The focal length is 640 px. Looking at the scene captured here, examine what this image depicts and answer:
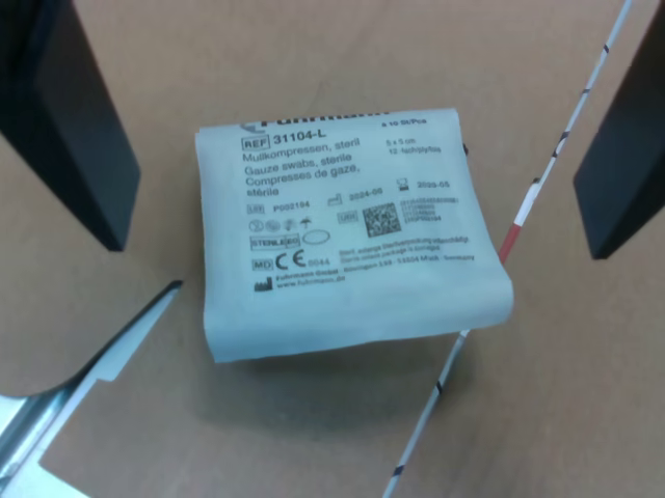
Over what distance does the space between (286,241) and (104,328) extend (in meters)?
0.06

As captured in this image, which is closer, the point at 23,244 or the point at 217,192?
the point at 217,192

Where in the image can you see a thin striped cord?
(520, 218)

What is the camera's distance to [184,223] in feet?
0.61

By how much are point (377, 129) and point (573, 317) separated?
0.244 ft

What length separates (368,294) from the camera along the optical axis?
14.8 centimetres

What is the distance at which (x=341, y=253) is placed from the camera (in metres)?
0.15

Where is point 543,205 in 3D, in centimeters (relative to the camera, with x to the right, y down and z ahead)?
(6.2, -1.2, 19.2)

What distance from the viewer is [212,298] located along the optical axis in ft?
0.49

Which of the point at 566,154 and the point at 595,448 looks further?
the point at 566,154

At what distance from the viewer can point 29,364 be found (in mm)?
169

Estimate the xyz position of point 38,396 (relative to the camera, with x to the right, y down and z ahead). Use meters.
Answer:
(-0.076, 0.038, 0.165)

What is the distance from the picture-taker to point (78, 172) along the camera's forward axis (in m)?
0.10

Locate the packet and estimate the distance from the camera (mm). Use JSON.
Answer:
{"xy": [347, 232], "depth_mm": 157}

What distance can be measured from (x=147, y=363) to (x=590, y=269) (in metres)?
0.12

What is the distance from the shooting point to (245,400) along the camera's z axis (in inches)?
6.51

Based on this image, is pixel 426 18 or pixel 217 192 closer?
pixel 217 192

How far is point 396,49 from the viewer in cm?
21.7

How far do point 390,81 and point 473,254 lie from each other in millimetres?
81
